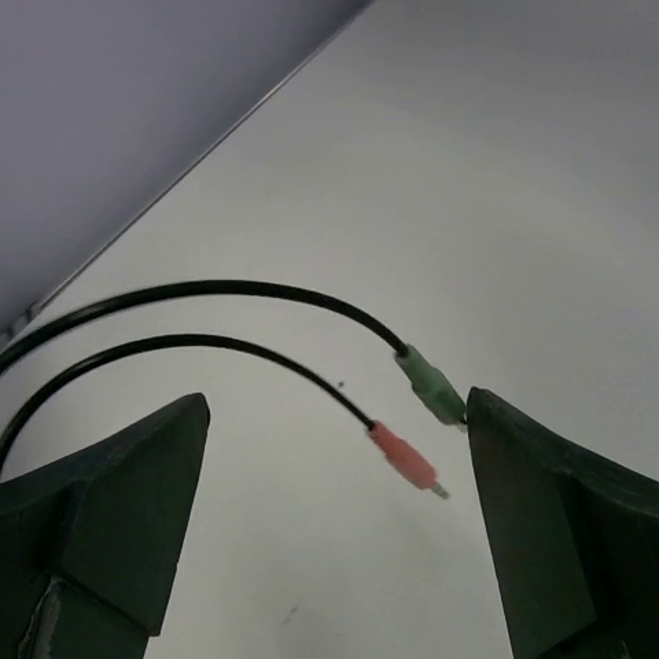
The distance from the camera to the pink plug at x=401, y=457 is 0.328 metres.
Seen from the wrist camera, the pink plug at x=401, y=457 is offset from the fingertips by 0.033 metres right.
